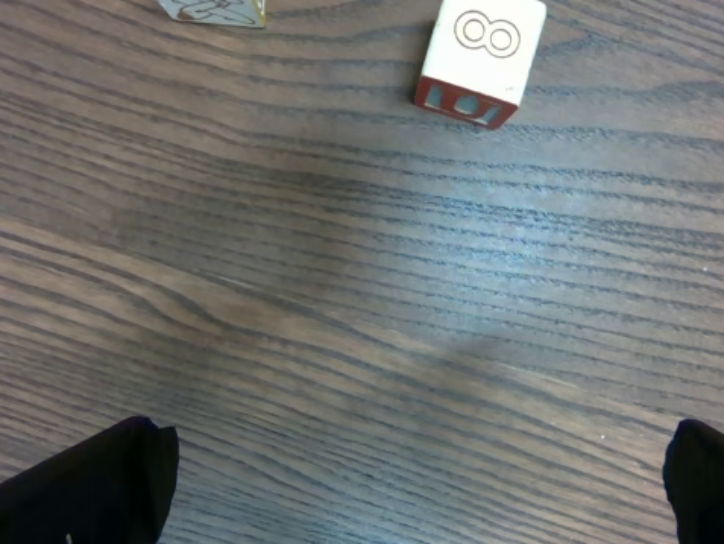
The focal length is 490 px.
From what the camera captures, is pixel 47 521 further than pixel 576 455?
No

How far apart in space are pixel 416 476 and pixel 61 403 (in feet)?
0.41

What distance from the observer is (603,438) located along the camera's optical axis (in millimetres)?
171

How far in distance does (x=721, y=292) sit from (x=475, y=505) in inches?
4.66

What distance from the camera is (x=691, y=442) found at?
82 millimetres

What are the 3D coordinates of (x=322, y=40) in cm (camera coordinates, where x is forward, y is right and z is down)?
(17.0, -1.3, -7.9)

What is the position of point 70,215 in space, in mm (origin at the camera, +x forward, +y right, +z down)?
(174, -98, -19)

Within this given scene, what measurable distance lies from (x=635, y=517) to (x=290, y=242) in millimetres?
160

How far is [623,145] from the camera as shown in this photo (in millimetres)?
168

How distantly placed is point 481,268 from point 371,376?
5.4cm

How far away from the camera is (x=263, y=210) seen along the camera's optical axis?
0.17 meters

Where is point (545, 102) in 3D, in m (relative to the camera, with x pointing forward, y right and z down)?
(0.169, 0.065, -0.060)

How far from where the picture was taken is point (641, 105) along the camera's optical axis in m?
0.17

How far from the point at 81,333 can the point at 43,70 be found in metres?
0.09

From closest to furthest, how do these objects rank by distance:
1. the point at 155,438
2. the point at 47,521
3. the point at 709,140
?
1. the point at 47,521
2. the point at 155,438
3. the point at 709,140

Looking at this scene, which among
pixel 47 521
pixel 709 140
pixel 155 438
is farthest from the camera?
pixel 709 140

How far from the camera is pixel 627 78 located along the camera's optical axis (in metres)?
0.17

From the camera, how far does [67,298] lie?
175mm

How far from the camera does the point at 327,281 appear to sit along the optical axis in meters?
0.17

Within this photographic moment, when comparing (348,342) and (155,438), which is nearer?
(155,438)

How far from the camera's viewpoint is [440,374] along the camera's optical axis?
0.564 ft
